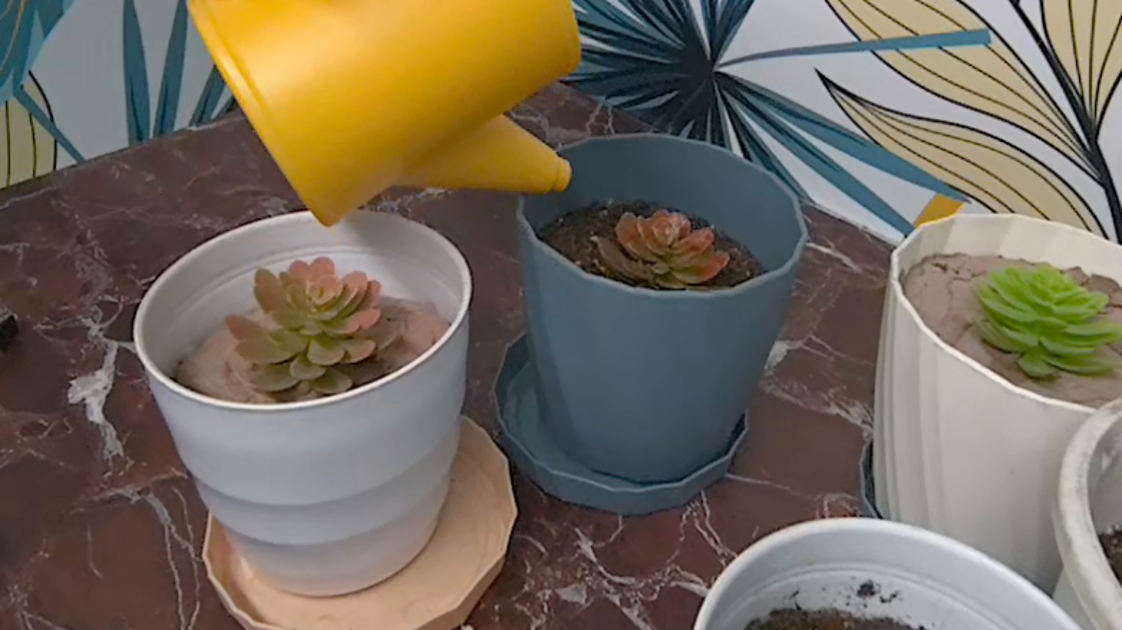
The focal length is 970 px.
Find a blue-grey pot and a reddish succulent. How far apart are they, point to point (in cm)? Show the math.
Blue-grey pot: at (649, 359), depth ≈ 41.8 cm
Reddish succulent: at (657, 251), depth ≈ 45.6 cm
Difference across the image ≈ 4.3 cm
Depth difference = 45.6 - 41.8 = 3.8 cm
Distance = sqrt(difference across the image^2 + depth difference^2) = sqrt(4.3^2 + 3.8^2) = 5.7 cm
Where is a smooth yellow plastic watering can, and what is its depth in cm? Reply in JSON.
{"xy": [399, 25], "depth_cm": 30.9}
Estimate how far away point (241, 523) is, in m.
0.37
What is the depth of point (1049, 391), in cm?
39.7
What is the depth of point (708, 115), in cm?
79.7
